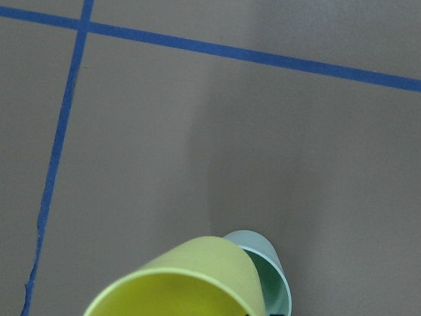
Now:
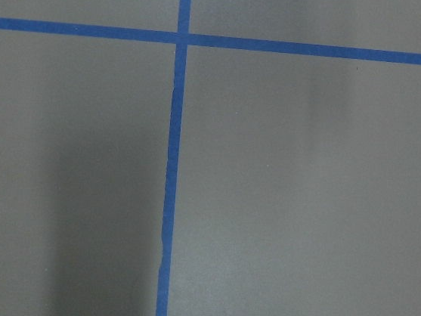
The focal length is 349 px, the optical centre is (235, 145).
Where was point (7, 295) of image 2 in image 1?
out of view
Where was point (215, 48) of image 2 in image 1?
out of view
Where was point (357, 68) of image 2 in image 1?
out of view
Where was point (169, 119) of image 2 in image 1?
out of view
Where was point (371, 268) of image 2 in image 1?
out of view
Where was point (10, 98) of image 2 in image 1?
[342, 149]
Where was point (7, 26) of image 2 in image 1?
[350, 76]
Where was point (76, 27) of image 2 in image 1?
out of view
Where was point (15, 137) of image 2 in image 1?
[342, 189]
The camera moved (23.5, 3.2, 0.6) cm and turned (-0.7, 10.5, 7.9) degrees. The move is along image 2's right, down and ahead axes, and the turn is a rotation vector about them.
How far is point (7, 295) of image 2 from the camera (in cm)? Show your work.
In image 1: out of view, so can't triangulate
Depth by eye ≈ 31.1 cm
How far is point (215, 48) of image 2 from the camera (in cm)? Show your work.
In image 1: out of view, so can't triangulate
Depth by eye ≈ 31.8 cm
